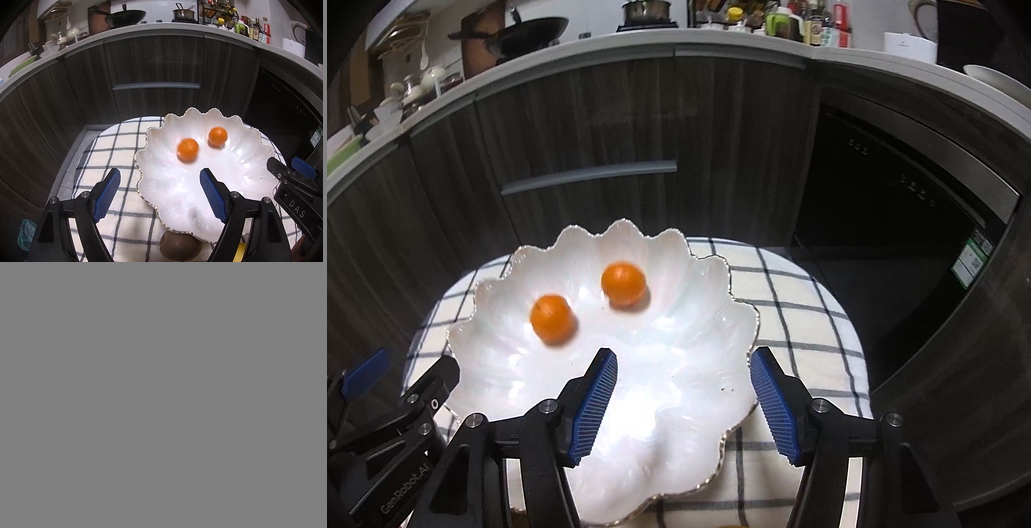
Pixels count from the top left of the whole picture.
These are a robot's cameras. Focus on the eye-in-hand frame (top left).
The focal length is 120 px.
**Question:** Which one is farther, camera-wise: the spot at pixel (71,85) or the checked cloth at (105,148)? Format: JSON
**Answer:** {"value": "spot at pixel (71,85)"}

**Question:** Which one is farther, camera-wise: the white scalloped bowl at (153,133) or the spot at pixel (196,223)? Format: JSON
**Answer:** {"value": "white scalloped bowl at (153,133)"}

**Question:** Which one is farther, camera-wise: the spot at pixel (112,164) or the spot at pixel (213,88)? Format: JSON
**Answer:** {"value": "spot at pixel (213,88)"}

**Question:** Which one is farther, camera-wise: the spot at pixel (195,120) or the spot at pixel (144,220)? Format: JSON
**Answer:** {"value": "spot at pixel (195,120)"}

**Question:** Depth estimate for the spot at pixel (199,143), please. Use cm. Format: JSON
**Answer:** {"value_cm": 29.2}

